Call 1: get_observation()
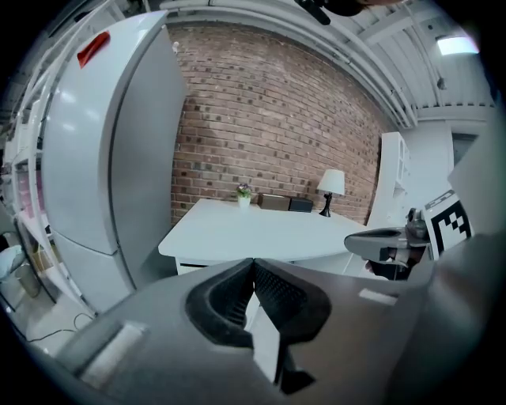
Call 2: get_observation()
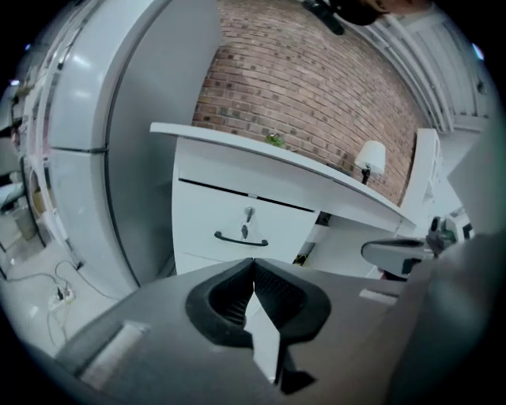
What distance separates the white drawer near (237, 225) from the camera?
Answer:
24.5 cm
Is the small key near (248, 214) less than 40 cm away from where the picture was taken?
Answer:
yes
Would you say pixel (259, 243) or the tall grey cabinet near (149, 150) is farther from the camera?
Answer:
the tall grey cabinet near (149, 150)
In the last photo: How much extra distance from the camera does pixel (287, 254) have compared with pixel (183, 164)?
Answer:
7.9 cm
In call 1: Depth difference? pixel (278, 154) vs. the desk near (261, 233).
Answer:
40.8 cm
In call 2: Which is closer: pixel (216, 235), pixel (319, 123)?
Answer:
pixel (216, 235)
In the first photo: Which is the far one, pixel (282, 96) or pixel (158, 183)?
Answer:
pixel (282, 96)
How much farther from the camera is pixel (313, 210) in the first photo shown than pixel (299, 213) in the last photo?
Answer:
73.5 cm
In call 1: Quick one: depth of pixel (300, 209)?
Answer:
84.6 cm
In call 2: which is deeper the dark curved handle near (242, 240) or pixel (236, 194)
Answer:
the dark curved handle near (242, 240)
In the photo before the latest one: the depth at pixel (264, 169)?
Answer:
85.2 cm
